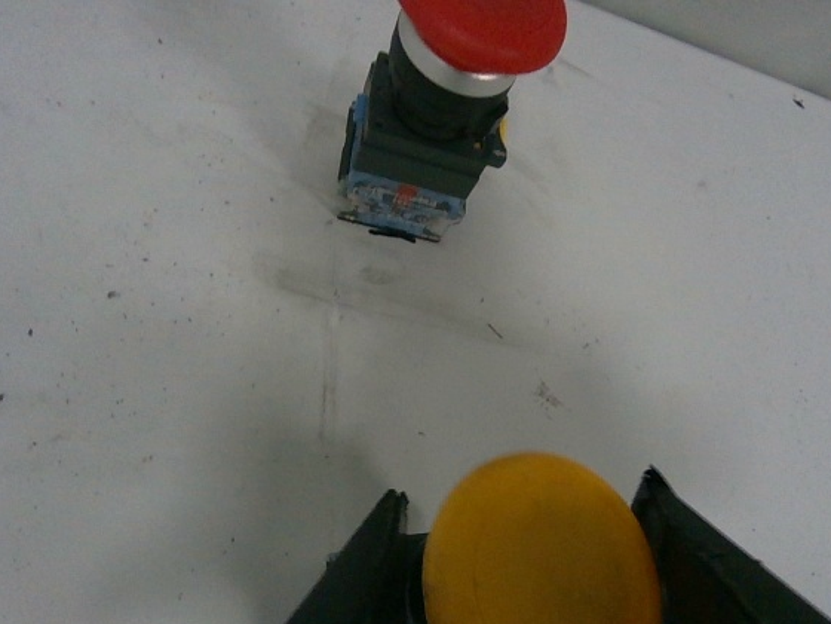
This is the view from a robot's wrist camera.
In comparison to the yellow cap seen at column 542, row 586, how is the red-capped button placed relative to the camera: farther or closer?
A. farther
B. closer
A.
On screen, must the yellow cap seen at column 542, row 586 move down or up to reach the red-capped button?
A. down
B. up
B.
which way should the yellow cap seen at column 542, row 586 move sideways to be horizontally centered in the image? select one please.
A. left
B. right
A.
